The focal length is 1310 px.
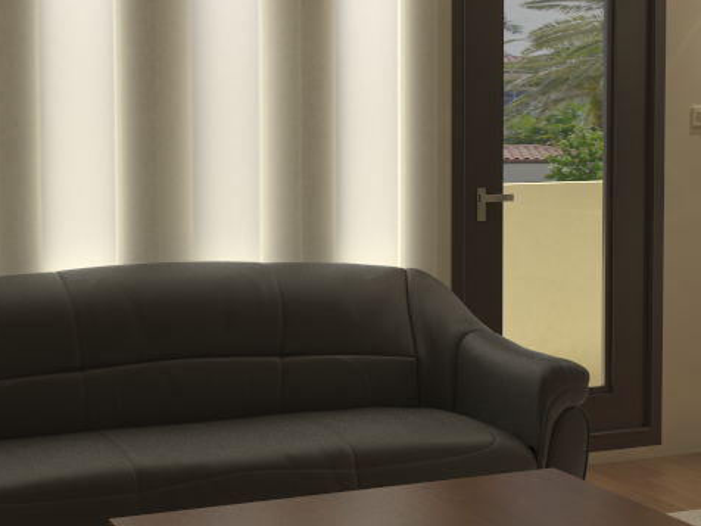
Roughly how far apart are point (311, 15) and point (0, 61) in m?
1.15

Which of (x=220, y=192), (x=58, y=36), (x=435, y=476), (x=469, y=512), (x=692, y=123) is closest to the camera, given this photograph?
(x=469, y=512)

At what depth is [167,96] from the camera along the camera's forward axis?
14.9 ft

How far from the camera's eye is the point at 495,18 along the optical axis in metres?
5.12

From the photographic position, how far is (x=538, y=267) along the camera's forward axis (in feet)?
17.5

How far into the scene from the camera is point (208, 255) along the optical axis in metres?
4.67

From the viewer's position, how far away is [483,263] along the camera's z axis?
17.0ft

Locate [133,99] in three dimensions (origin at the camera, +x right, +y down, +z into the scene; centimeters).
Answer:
(-76, -57, 450)

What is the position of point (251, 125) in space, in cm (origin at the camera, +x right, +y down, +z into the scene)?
(-36, -50, 469)

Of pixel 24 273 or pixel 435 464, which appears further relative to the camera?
pixel 24 273

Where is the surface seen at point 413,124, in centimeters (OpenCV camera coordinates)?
(24, -53, 497)

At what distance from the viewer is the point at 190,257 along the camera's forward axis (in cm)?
464

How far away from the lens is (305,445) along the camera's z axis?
12.5 feet

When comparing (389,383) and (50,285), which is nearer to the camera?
(50,285)

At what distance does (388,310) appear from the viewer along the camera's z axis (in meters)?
4.56

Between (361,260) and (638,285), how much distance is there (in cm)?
130

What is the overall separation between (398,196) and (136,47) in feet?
3.79

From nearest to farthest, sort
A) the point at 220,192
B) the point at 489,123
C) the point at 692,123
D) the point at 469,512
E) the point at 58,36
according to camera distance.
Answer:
the point at 469,512
the point at 58,36
the point at 220,192
the point at 489,123
the point at 692,123

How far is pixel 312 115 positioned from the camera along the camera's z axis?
15.7 ft

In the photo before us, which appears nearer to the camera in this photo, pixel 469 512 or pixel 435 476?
pixel 469 512

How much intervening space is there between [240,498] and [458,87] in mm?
2061

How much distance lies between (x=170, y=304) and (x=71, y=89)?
0.84 m

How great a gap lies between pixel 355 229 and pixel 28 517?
6.21 feet
